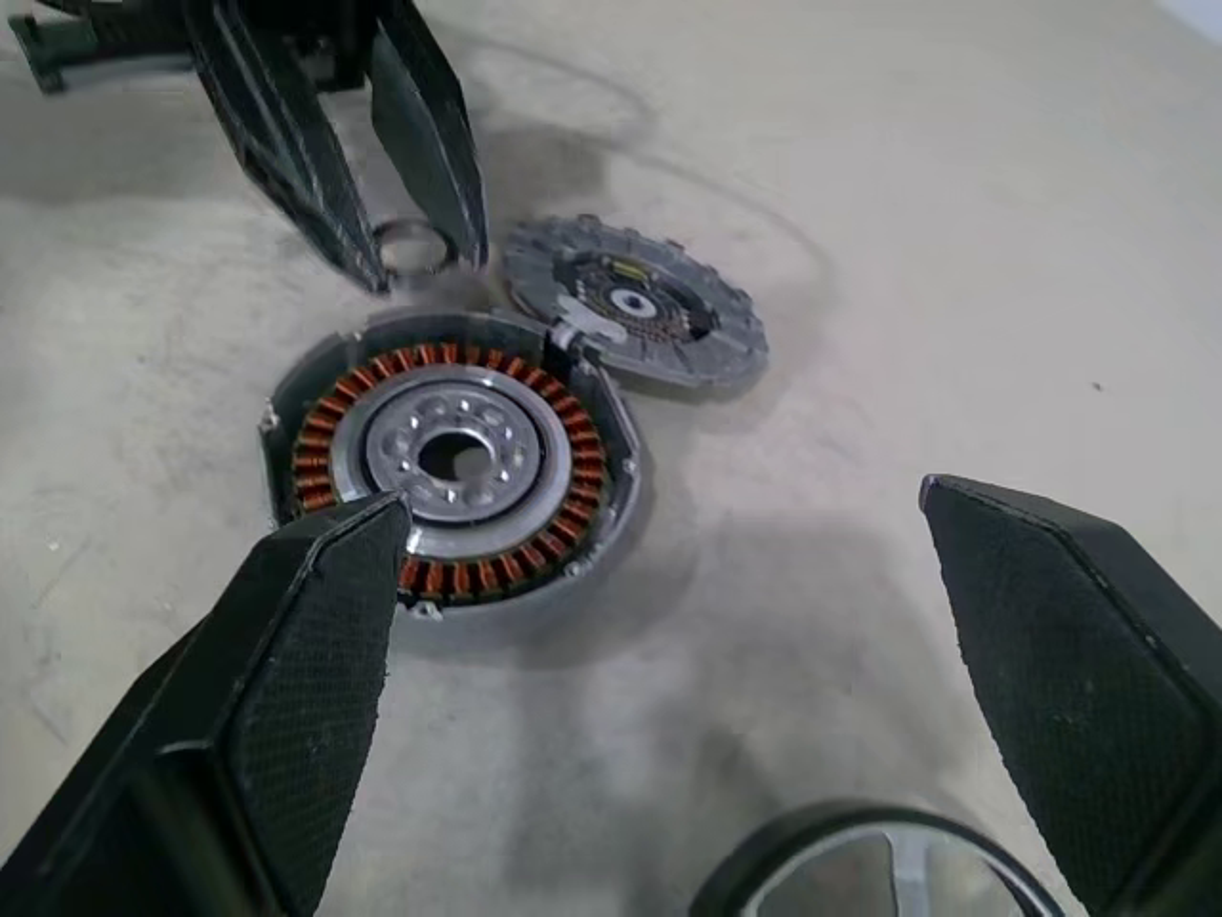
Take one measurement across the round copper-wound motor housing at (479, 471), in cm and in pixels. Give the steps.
Physical size ≈ 9.3 cm
Endpoints: (309, 353), (606, 559)
Size in the image = sqrt((606 - 309)^2 + (559 - 353)^2) = 361 px
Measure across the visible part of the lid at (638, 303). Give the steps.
Physical size ≈ 8.9 cm
Endpoints: (503, 260), (767, 344)
Size in the image = sqrt((767 - 503)^2 + (344 - 260)^2) = 277 px
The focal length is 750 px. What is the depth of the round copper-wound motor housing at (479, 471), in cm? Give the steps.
Distance = focal length * physical size / size in the image = 750 * 9.3 / 361 = 19.3 cm
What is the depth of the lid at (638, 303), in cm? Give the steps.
Distance = focal length * physical size / size in the image = 750 * 8.9 / 277 = 24.1 cm
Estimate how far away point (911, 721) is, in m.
0.194
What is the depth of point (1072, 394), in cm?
27.3
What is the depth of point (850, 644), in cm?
20.4
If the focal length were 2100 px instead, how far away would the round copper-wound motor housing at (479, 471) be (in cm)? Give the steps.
Distance = focal length * physical size / size in the image = 2100 * 9.3 / 361 = 54.1 cm
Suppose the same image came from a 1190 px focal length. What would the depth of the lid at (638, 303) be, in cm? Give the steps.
Distance = focal length * physical size / size in the image = 1190 * 8.9 / 277 = 38.2 cm
